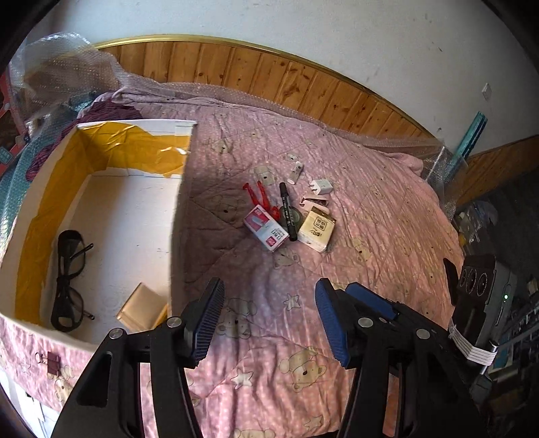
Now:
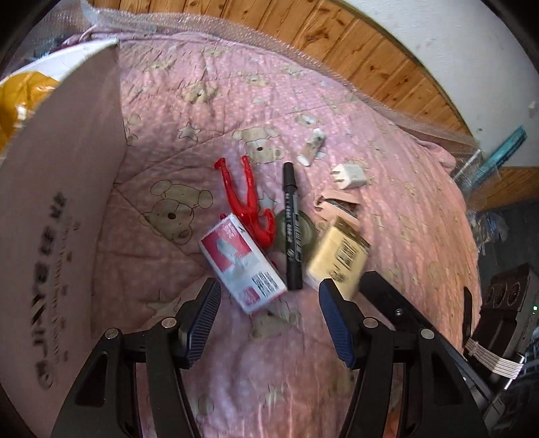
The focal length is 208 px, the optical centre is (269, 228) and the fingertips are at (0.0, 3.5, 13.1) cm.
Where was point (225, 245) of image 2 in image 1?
[256, 218]
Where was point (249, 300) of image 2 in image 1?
[271, 243]
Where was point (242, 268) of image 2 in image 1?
[266, 228]
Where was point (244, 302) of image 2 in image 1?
[269, 244]
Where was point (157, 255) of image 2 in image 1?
[221, 228]
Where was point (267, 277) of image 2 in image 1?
[278, 230]
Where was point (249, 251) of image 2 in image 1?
[268, 220]
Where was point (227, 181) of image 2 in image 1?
[251, 193]
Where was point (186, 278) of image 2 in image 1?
[238, 238]
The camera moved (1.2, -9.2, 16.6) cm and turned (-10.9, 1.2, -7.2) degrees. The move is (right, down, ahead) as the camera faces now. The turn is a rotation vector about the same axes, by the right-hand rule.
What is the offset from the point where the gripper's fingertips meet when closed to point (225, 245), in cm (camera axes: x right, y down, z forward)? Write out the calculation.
Match in image 1: (256, 218)
Lens distortion: small
With the camera's turn undone = (256, 218) rotated by (10.9, -1.2, 7.2) degrees = (255, 176)
Disparity in y = 176 - 245 = -69 px
Pixels from centre = 176 - 228 = -52 px
Depth = (focal length * move down - pixels from centre * move ahead) / disparity = (208 * (-9.2) - (-52) * 16.6) / (-69) = (-1913.6 - (-863.2)) / (-69) = -1050.4 / (-69) = 15.2 cm
Right of the camera = (x - centre x) * depth / focal length = (225 - 269) * 15.2 / 208 = -3.2 cm
Down from the camera = (y - centre y) * depth / focal length = (245 - 228) * 15.2 / 208 = 1.2 cm
From the fingertips = (right, down, depth) - fingertips = (-3.2, 1.2, 15.2) - (0.0, 3.5, 13.1) = (-3.2, -2.3, 2.1) cm
Between the fingers? no
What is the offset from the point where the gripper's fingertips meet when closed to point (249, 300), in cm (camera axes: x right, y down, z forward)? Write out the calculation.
Match in image 1: (271, 243)
Lens distortion: small
With the camera's turn undone = (271, 243) rotated by (10.9, -1.2, 7.2) degrees = (267, 203)
Disparity in y = 203 - 300 = -97 px
Pixels from centre = 203 - 228 = -25 px
Depth = (focal length * move down - pixels from centre * move ahead) / disparity = (208 * (-9.2) - (-25) * 16.6) / (-97) = (-1913.6 - (-415)) / (-97) = -1498.6 / (-97) = 15.4 cm
Right of the camera ≈ -1.6 cm
Down from the camera ≈ 5.7 cm
From the fingertips = (right, down, depth) - fingertips = (-1.6, 5.7, 15.4) - (0.0, 3.5, 13.1) = (-1.6, 2.2, 2.3) cm
Between the fingers? no
